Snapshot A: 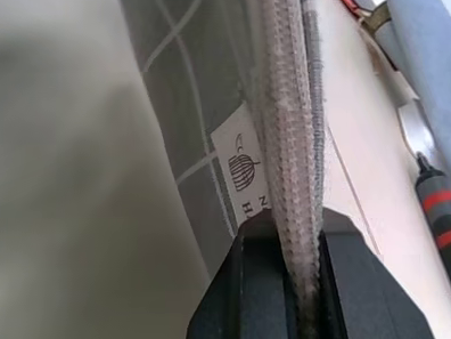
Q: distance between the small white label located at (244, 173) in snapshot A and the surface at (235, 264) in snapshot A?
4.7 centimeters.
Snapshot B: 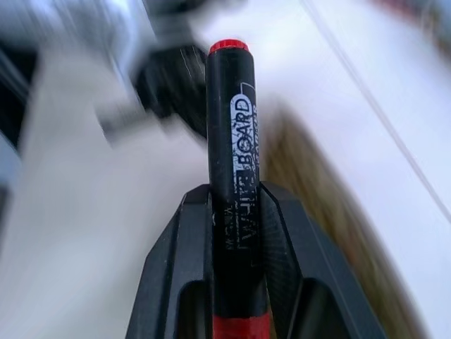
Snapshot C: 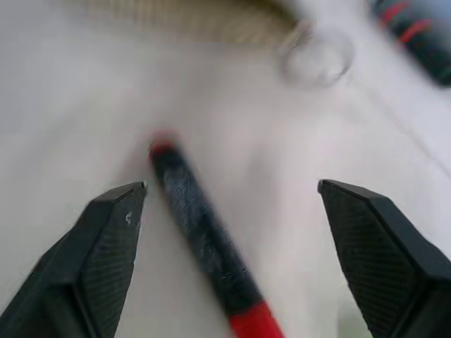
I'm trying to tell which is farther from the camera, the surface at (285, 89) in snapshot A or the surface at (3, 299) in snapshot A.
The surface at (3, 299) in snapshot A.
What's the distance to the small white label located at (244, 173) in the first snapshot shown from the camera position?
11.2 centimeters.
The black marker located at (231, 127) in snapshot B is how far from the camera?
9.0 centimeters.
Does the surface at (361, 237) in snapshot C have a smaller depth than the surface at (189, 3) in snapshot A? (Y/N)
Y.
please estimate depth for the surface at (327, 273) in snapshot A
6.4 centimeters.
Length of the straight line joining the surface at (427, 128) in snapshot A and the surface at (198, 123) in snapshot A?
44.3 centimeters.
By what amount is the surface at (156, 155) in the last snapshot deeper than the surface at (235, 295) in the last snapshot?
2.1 centimeters.
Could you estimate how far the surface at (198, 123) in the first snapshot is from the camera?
13.6 centimeters.
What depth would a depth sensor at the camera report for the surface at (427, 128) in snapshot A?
50.5 centimeters.
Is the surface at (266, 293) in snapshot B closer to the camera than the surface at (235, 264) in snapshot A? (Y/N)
N.
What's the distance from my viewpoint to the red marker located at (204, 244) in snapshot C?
13.8 centimeters.
